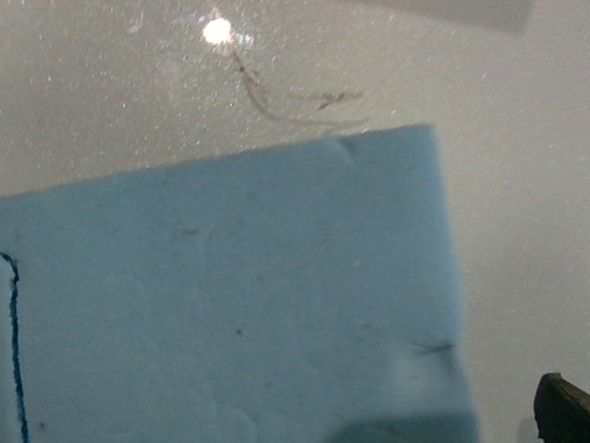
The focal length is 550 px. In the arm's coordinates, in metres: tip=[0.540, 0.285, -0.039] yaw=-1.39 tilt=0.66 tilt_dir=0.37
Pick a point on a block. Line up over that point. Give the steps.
Block: pixel (224, 388)
Going straight down, the gripper lands at: (281, 392)
Gap right in the image ≈ -0.004 m
Gap up in the image ≈ 0.005 m
Image right, in the arm's axes = (cos(yaw), sin(yaw)) = (cos(-1.39), sin(-1.39)) = (0.180, -0.984)
Image up, in the arm's axes = (-sin(yaw), cos(yaw)) = (0.984, 0.180)
Move = gap right · image right + gap up · image up = -0.004 · (0.180, -0.984) + 0.005 · (0.984, 0.180) = (0.004, 0.005) m
Target = tip + move = (0.540, 0.285) + (0.004, 0.005) = (0.544, 0.290) m
Length of the move = √(0.004² + 0.005²) = 0.006 m
Lined up already (within 0.02 m)? 0.006 < 0.02, so yes
